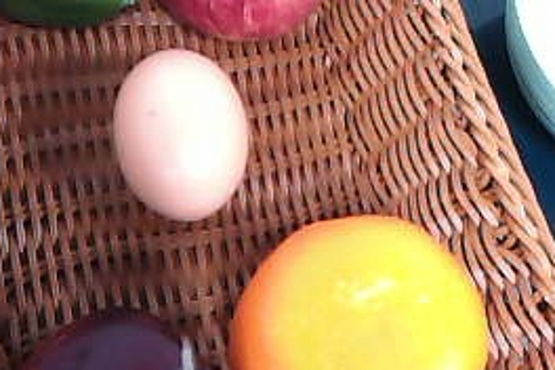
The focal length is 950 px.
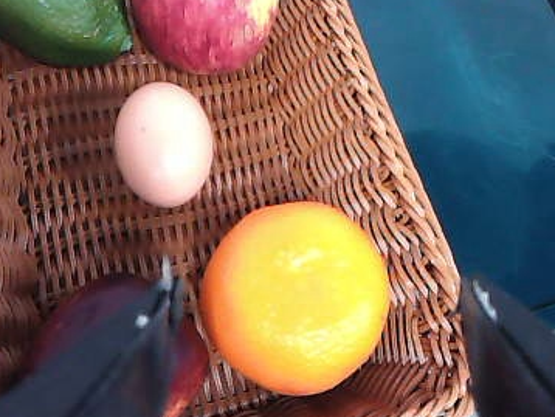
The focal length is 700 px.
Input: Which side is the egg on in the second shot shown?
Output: left
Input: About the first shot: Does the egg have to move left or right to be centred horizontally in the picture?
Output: right
